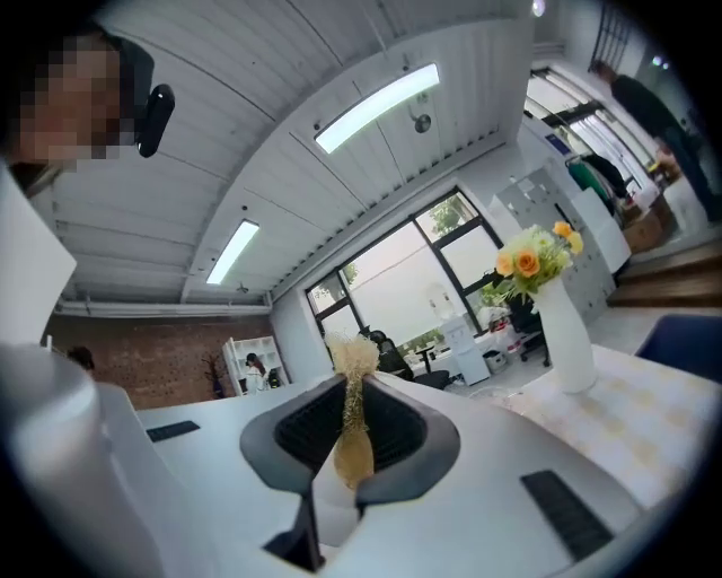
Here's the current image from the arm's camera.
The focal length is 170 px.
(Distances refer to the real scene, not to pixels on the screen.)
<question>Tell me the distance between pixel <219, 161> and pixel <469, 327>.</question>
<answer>approx 3.51 meters</answer>
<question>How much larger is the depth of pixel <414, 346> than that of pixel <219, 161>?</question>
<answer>It's 1.59 meters deeper.</answer>
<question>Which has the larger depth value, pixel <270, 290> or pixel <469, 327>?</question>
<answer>It would be pixel <270, 290>.</answer>
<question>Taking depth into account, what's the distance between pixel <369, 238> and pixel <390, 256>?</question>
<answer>0.48 meters</answer>
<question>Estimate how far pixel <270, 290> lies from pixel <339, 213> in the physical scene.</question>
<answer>That's roughly 2.38 meters.</answer>
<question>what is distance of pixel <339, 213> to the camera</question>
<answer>Somewhere near 2.48 meters.</answer>
